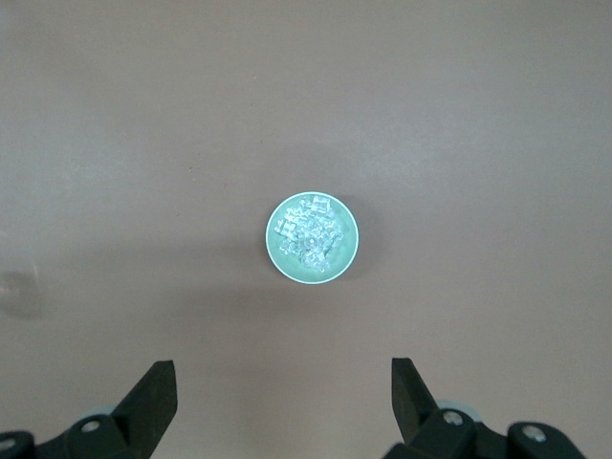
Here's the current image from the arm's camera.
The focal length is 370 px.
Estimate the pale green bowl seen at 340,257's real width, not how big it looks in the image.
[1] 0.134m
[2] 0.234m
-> [1] 0.134m
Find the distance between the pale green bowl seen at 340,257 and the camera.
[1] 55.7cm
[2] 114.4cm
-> [1] 55.7cm
